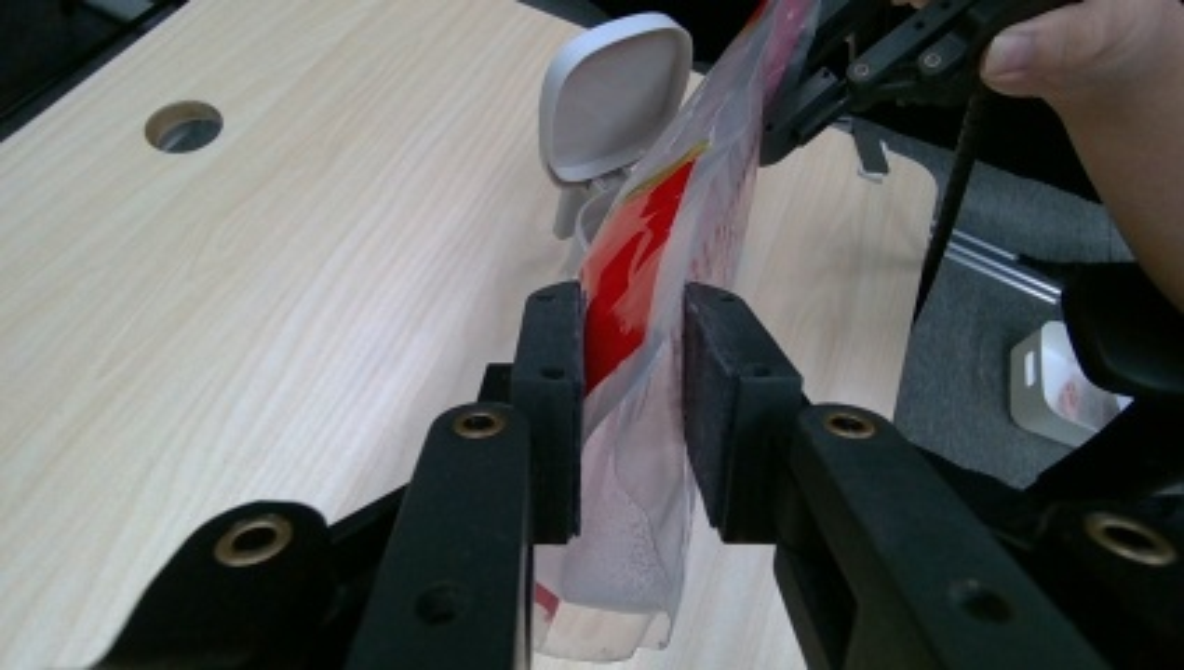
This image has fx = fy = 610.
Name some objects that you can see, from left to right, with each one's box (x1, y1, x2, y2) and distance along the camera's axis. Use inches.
white plastic container: [539, 14, 693, 240], 10.8 in
white plastic container: [1011, 321, 1131, 447], 41.1 in

